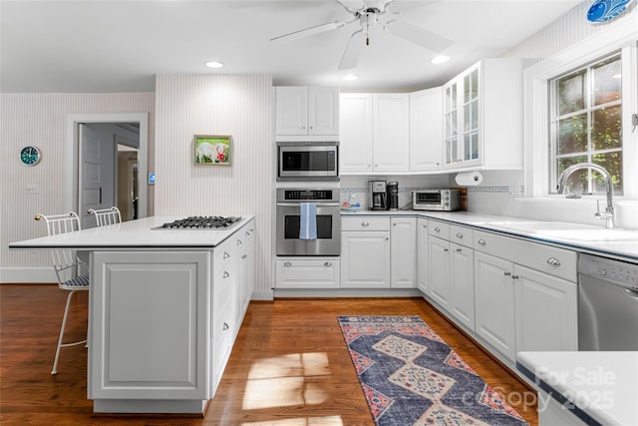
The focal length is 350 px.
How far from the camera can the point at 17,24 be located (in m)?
2.68

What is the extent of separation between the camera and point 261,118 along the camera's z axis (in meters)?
3.76

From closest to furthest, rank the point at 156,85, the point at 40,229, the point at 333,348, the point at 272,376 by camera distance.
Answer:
1. the point at 272,376
2. the point at 333,348
3. the point at 156,85
4. the point at 40,229

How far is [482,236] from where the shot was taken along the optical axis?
2387 mm

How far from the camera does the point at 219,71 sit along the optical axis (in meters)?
3.66

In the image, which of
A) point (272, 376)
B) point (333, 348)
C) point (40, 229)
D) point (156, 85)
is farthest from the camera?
point (40, 229)

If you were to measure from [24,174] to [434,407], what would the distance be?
5.37 meters

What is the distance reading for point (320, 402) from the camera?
6.23ft

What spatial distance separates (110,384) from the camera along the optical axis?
5.64 feet

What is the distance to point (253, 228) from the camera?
364 cm

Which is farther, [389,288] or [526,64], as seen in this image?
[389,288]

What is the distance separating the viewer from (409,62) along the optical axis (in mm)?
3434

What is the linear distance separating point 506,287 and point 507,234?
1.06 feet

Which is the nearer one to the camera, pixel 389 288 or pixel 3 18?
pixel 3 18

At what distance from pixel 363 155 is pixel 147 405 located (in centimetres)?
313

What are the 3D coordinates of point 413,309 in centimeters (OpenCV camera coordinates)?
(94, 96, 347)

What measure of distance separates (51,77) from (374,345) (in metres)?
4.38

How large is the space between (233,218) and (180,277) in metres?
1.31

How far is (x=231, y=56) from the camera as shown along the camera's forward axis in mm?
3264

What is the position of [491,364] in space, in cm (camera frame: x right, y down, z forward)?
(115, 100, 231)

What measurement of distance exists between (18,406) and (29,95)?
13.8 ft

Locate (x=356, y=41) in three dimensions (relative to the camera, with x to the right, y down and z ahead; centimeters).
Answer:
(26, -118, 240)

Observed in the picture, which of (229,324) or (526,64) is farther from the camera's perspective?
(526,64)
